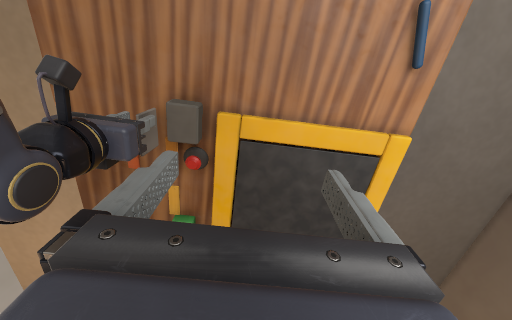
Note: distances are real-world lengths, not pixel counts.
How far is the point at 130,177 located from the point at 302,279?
10.3cm

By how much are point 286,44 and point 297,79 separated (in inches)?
2.87

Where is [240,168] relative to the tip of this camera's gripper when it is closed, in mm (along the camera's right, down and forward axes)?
(-36, 12, 374)

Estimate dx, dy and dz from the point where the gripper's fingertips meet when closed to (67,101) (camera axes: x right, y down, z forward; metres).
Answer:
(-0.204, -0.073, 0.071)

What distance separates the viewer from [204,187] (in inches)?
23.25

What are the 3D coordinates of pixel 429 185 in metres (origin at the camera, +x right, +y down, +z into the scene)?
(1.149, 0.169, 1.421)

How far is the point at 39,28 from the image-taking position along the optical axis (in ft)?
1.412

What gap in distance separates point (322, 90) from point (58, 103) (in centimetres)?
44.7

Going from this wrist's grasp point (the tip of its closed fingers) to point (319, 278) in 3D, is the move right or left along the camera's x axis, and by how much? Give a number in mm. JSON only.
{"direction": "right", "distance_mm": 21}

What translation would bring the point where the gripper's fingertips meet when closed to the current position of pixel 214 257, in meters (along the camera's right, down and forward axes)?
(-0.010, 0.020, -0.100)

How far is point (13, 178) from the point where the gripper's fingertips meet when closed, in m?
0.188

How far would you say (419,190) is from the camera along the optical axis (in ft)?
4.720

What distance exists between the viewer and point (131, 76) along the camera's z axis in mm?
468

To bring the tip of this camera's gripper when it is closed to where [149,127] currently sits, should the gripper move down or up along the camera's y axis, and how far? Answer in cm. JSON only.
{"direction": "up", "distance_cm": 6.6}

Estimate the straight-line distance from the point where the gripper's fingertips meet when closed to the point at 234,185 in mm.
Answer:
419

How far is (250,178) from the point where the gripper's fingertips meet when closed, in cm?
38.9

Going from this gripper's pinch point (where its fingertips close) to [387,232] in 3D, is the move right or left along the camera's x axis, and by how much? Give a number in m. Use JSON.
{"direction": "right", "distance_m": 0.066}

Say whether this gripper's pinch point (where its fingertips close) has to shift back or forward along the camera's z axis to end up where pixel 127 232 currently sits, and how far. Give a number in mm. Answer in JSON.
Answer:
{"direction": "back", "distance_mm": 96}

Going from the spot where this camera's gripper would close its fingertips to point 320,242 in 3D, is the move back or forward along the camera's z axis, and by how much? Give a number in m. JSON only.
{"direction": "back", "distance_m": 0.089}

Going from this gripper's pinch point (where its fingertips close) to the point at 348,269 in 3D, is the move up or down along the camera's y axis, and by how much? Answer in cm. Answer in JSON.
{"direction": "down", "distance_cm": 2.4}
